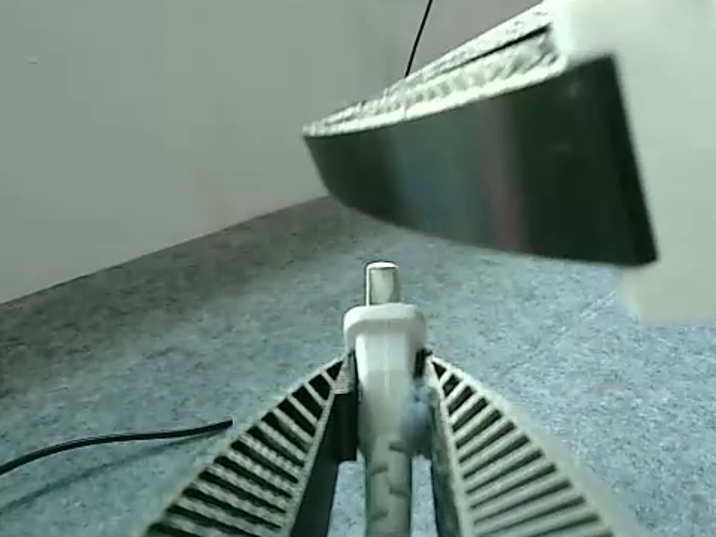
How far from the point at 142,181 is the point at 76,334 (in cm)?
13.9

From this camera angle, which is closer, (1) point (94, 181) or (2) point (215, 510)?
(2) point (215, 510)

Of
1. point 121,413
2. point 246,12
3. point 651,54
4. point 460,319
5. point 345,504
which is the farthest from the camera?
point 246,12

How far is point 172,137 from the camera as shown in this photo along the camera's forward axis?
0.534 meters

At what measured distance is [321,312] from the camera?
18.46 inches

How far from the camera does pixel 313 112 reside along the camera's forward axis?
2.091 feet

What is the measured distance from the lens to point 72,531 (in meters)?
0.289

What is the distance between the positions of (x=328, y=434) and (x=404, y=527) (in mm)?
21

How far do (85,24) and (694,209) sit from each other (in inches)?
18.12

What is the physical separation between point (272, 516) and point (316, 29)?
0.574m

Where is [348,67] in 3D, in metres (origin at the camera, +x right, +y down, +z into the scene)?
(-0.009, -0.193, 0.651)

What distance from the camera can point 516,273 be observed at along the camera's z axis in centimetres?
53.0

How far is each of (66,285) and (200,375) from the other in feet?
0.542

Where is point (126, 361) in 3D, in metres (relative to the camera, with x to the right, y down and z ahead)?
(-0.137, 0.055, 0.411)

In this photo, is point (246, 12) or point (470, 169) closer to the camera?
point (470, 169)

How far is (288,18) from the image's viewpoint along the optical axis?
581 mm

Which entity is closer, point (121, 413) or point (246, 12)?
point (121, 413)

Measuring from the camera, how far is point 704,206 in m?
0.085

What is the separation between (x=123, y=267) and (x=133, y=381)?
6.31 inches

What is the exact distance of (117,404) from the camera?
1.221 ft

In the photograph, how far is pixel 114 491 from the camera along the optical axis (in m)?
0.310

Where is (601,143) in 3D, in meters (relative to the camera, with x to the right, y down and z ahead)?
(0.032, -0.016, 0.087)

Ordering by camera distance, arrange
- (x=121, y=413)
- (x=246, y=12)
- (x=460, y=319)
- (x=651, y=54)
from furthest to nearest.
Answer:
(x=246, y=12), (x=460, y=319), (x=121, y=413), (x=651, y=54)
